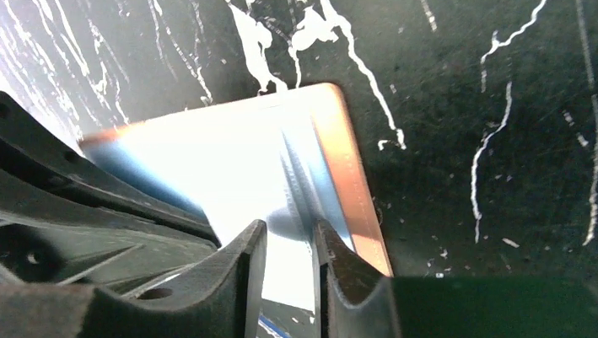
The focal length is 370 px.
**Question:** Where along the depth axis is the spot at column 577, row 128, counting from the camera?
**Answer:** The camera is 8.1 cm from the spot at column 577, row 128.

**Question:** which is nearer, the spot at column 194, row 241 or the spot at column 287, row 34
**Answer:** Looks like the spot at column 287, row 34.

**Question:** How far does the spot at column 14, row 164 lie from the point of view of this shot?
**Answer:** It's 16.2 cm away.

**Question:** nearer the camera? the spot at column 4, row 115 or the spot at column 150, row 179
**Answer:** That would be the spot at column 4, row 115.

